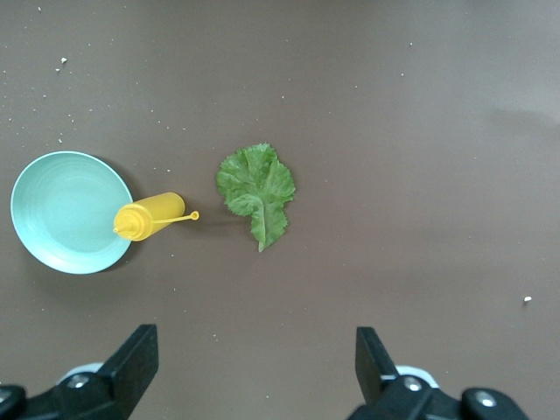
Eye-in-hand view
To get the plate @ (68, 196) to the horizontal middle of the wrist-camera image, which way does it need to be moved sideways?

right

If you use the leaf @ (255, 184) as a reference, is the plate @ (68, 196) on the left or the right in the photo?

left

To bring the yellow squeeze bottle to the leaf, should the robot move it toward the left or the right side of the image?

right

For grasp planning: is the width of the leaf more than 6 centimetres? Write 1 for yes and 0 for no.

1

